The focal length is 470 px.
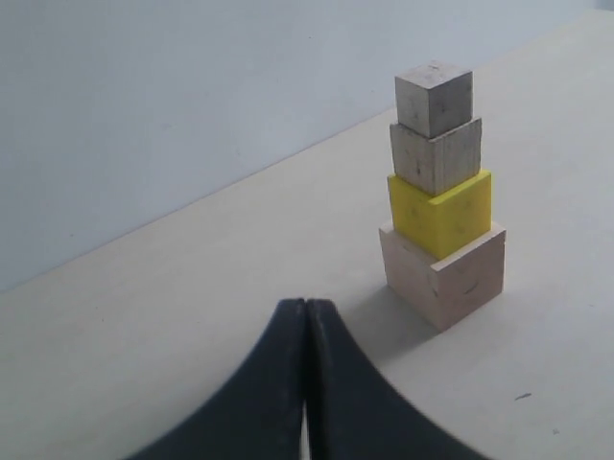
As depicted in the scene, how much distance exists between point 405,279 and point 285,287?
0.129 m

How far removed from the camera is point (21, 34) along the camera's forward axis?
1.496 feet

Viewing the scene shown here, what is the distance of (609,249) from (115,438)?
0.460m

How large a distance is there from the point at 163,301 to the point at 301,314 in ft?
1.407

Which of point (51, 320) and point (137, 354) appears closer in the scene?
point (137, 354)

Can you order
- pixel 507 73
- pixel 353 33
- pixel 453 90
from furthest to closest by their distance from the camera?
1. pixel 507 73
2. pixel 353 33
3. pixel 453 90

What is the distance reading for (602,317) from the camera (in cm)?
38.6

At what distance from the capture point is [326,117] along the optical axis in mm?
689

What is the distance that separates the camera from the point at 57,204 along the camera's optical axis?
1.805 ft

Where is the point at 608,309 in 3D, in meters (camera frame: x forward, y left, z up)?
(0.390, -0.248, -0.082)

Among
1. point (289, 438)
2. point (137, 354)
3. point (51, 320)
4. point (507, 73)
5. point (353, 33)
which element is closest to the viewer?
point (289, 438)

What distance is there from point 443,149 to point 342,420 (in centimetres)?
27.8

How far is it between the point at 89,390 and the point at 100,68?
32.3 centimetres

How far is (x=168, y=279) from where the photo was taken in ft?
1.726

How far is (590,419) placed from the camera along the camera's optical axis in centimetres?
32.6

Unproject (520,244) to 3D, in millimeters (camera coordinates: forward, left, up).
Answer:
(465, -210, -35)

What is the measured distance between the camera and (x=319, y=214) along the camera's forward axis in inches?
22.32

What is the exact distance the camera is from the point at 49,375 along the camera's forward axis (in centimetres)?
45.1

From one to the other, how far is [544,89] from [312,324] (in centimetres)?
71.9

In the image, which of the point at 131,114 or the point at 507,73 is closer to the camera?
the point at 131,114

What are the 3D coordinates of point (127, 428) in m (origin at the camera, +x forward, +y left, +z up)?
(0.390, 0.145, -0.180)

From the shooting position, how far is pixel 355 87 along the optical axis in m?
0.692

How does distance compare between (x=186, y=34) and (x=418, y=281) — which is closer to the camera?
(x=418, y=281)
